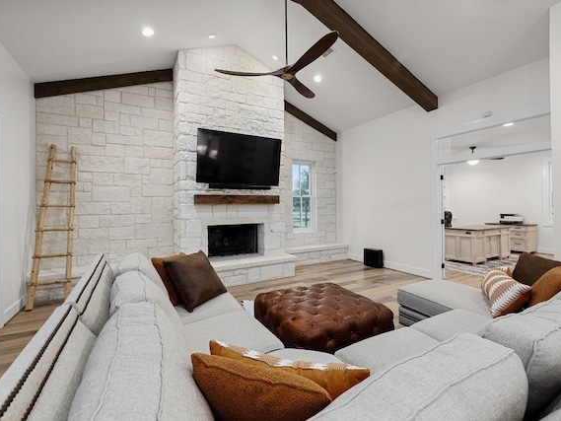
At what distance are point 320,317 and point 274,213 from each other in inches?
122

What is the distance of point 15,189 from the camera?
135 inches

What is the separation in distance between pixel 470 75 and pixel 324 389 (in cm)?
458

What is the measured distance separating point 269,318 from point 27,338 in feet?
7.73

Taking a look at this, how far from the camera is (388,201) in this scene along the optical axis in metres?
5.42

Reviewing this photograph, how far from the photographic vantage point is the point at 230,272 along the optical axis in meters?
4.40

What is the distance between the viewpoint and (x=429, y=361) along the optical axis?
2.40 feet

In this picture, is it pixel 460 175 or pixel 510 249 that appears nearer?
pixel 510 249

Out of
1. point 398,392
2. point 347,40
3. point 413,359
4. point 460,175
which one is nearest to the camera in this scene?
point 398,392

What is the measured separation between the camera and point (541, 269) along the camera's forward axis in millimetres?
2205

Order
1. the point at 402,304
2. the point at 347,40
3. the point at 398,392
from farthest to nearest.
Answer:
the point at 347,40 → the point at 402,304 → the point at 398,392

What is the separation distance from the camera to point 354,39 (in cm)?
375

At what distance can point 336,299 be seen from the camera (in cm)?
247

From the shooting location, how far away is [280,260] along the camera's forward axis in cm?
478

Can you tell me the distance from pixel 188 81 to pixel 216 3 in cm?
121

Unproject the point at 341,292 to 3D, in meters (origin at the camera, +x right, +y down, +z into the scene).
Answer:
(0.55, 0.74, 2.67)

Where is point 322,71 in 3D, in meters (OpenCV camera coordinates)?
(0.69, -2.23, 4.79)

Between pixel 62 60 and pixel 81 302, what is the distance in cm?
371

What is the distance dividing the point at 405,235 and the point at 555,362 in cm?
450

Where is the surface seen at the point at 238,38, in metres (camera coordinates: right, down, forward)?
(-0.63, -2.58, 4.52)

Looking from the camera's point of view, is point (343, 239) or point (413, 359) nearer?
point (413, 359)

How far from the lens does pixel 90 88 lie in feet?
14.0

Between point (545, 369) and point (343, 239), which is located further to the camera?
point (343, 239)
